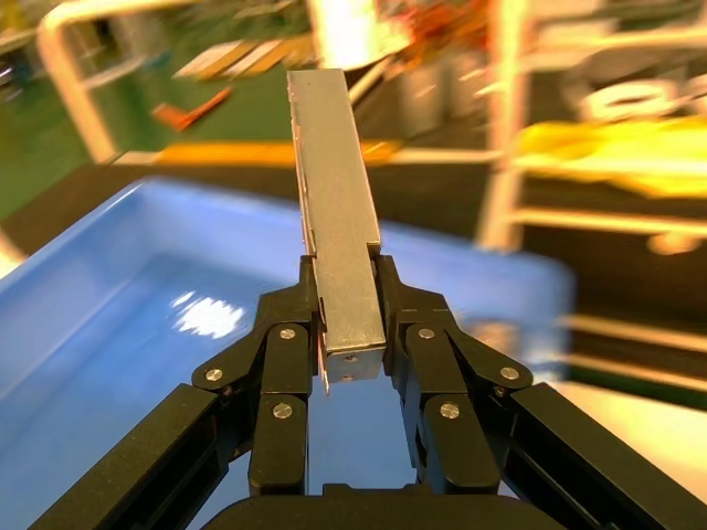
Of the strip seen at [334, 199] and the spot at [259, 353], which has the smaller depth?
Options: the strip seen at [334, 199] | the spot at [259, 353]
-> the spot at [259, 353]
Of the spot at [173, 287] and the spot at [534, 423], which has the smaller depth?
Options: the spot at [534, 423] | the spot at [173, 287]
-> the spot at [534, 423]
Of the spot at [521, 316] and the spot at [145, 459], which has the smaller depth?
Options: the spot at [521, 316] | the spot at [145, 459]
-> the spot at [145, 459]
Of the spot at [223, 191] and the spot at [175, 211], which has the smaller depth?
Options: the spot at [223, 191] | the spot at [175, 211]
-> the spot at [175, 211]
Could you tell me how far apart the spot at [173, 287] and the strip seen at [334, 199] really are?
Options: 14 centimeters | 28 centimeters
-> 28 centimeters
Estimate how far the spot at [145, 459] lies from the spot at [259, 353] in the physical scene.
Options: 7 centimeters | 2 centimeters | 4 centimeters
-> 4 centimeters
